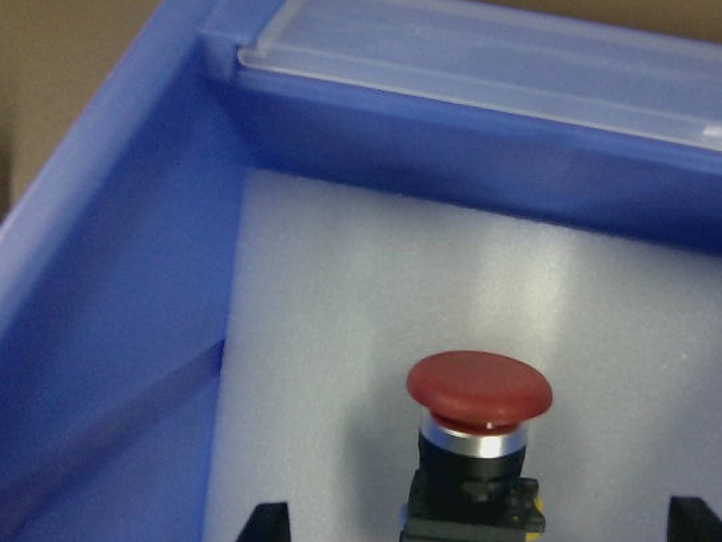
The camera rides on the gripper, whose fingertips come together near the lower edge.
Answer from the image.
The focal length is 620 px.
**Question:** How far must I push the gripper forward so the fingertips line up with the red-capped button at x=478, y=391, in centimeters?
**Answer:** 0.9 cm

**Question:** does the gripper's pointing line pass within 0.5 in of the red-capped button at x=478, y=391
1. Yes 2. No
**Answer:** 2. No

